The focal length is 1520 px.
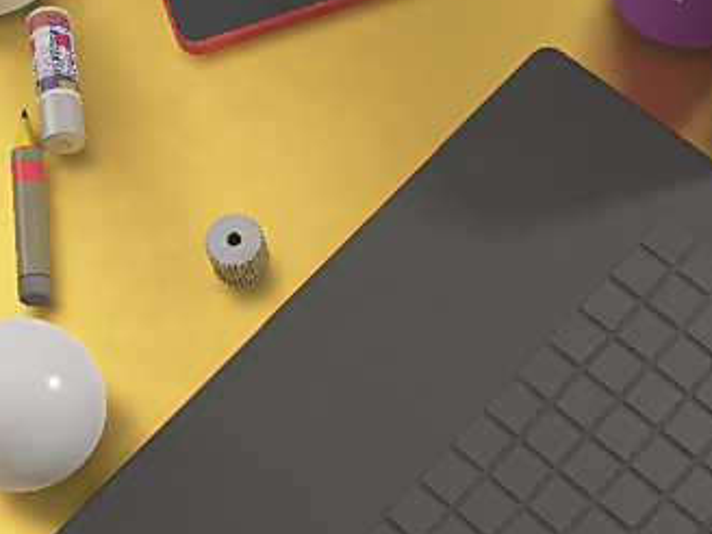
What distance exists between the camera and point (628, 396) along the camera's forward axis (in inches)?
23.05

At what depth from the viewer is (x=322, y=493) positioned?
0.58m

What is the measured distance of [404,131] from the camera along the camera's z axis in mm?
659

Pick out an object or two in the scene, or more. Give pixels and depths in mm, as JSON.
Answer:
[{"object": "gear", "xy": [237, 250], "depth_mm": 618}, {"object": "ball", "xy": [16, 404], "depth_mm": 551}, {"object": "marker", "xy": [31, 218], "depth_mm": 641}]

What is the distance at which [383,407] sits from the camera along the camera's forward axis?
59.3 cm
